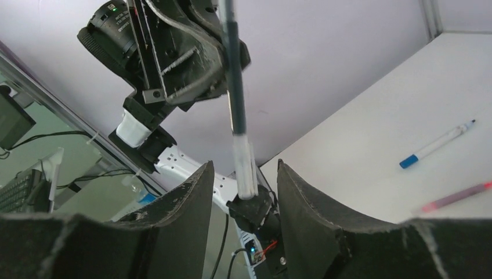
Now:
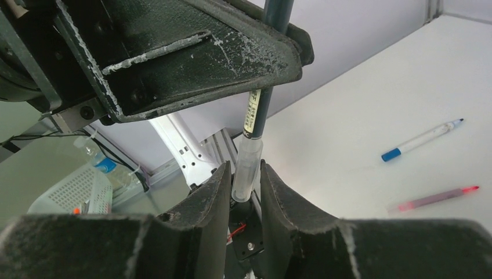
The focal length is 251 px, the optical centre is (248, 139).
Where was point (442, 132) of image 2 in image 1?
[456, 134]
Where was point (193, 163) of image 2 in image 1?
[221, 185]
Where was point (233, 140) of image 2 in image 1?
[260, 168]
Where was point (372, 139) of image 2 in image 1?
[389, 150]
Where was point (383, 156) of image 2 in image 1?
[401, 164]
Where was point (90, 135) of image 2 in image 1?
[135, 173]
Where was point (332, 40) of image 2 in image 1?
[341, 69]
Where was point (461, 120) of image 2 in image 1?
[473, 121]
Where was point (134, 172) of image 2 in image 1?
hidden
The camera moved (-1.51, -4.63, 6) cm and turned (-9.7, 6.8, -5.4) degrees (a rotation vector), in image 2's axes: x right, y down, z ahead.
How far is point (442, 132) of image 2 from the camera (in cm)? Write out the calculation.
In image 1: (456, 134)
Lens distortion: small
Corrected for the turn = (456, 134) rotated by (9.7, -6.8, 5.4) degrees = (413, 110)
Shift in x = 413 - 442 = -29 px
Pixels from centre = 413 - 248 = 165 px
Depth = (focal length * move right - pixels from centre * move ahead) / shift = (251 * (-1.51) - 165 * 6) / (-29) = (-379.01 - 990) / (-29) = -1369.01 / (-29) = 47.2 cm
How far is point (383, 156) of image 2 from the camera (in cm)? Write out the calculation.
In image 1: (401, 164)
Lens distortion: small
Corrected for the turn = (401, 164) rotated by (9.7, -6.8, 5.4) degrees = (361, 133)
Shift in y = 133 - 156 = -23 px
Pixels from centre = 133 - 139 = -6 px
Depth = (focal length * move down - pixels from centre * move ahead) / shift = (251 * (-4.63) - (-6) * 6) / (-23) = (-1162.13 - (-36)) / (-23) = -1126.13 / (-23) = 49.0 cm
